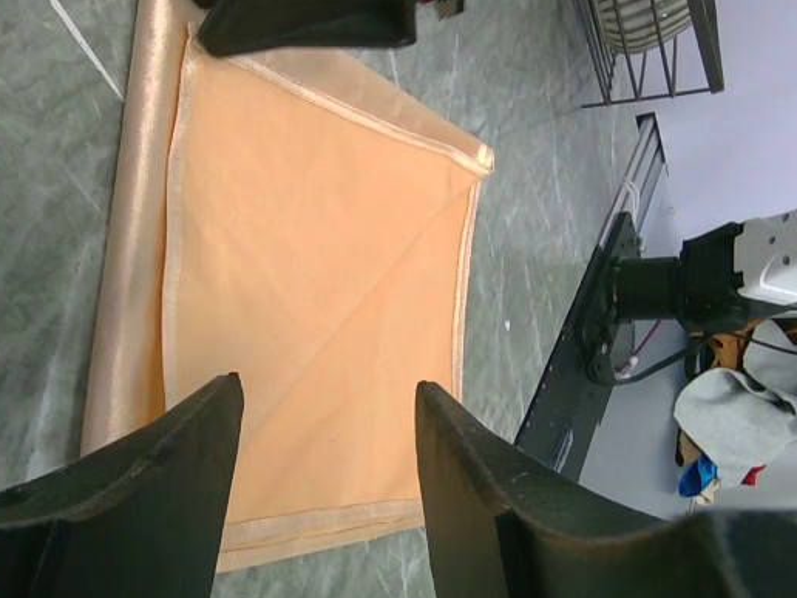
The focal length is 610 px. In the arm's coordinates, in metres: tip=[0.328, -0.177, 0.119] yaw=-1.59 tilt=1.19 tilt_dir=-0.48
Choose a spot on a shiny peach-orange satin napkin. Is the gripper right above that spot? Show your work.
Shiny peach-orange satin napkin: pixel (295, 198)
Spot straight below the gripper: (121, 386)
Offset right in the picture ≈ 0.082 m
Offset up in the picture ≈ 0.089 m
Picture right, in the arm's axes = (cos(yaw), sin(yaw)) = (cos(-1.59), sin(-1.59)) = (-0.019, -1.000)
Picture up, in the arm's axes = (-sin(yaw), cos(yaw)) = (1.000, -0.019)
Move = offset right × picture right + offset up × picture up = 0.082 × (-0.019, -1.000) + 0.089 × (1.000, -0.019) = (0.087, -0.084) m
New position = tip + move = (0.328, -0.177) + (0.087, -0.084) = (0.415, -0.261) m
Distance to move = √(0.087² + (-0.084)²) = 0.121 m
Lined up (within 0.02 m)? 0.121 ≥ 0.02, so no
